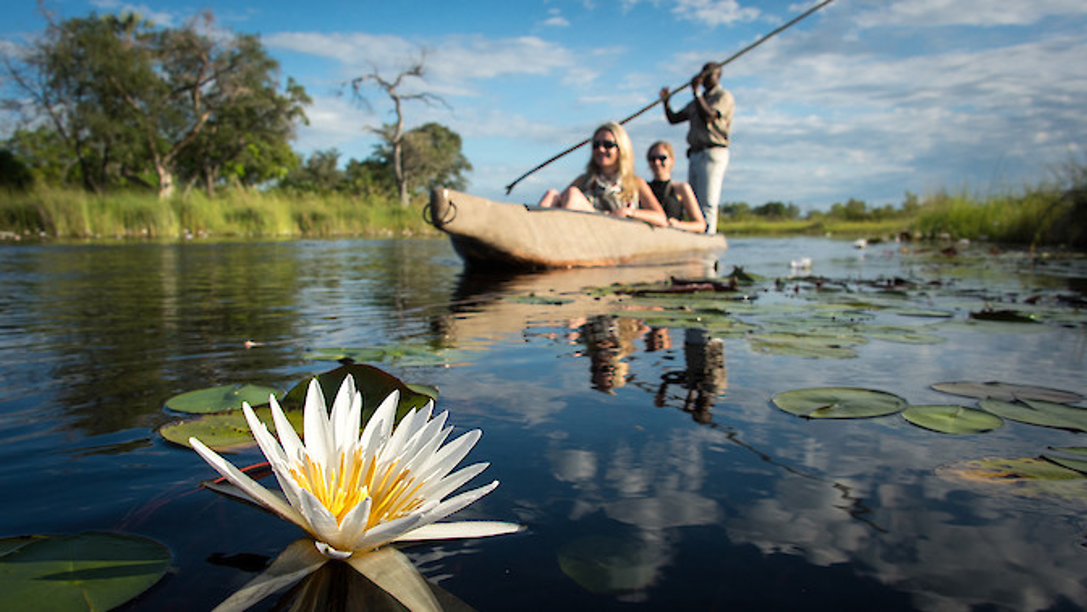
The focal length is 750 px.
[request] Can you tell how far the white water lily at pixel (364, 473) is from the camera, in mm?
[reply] 315 mm
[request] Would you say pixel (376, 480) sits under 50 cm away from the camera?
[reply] yes
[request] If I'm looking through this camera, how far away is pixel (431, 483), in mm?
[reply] 316 mm
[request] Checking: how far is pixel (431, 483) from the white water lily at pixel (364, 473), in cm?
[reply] 2.8 cm
